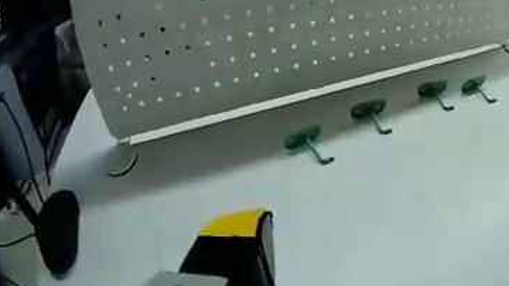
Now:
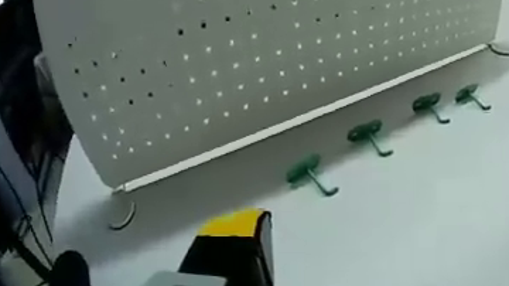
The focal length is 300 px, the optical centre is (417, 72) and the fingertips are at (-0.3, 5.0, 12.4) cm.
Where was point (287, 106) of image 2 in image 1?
[296, 80]
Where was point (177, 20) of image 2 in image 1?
out of view
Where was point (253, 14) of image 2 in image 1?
out of view
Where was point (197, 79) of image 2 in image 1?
[212, 43]
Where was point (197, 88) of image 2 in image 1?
[211, 51]
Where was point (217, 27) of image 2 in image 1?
out of view
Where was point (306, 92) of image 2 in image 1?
[315, 68]
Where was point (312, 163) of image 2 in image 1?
[312, 133]
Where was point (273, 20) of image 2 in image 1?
out of view
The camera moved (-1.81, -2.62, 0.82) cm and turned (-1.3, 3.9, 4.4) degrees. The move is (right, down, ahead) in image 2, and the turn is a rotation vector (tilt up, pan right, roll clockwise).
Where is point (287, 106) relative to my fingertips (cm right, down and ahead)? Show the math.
Same point in image 1: (296, 80)
Lens distortion: too large to triangulate
Estimated depth ~ 34.0 cm
Right of the camera ~ -15.9 cm
Down from the camera ~ 4.2 cm
From the fingertips = (right, down, depth) - fingertips = (-15.9, 4.2, 34.0) - (-0.3, 5.0, 12.4) = (-15.6, -0.8, 21.6) cm
Would closing now pinch that exact spot? no
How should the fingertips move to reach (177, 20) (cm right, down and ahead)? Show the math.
Same point in image 1: out of view, so can't triangulate
Estimated depth ~ 21.2 cm
Right of the camera ~ -22.7 cm
Down from the camera ~ -4.9 cm
From the fingertips = (right, down, depth) - fingertips = (-22.7, -4.9, 21.2) - (-0.3, 5.0, 12.4) = (-22.4, -9.9, 8.8) cm
Would closing now pinch that exact spot? no
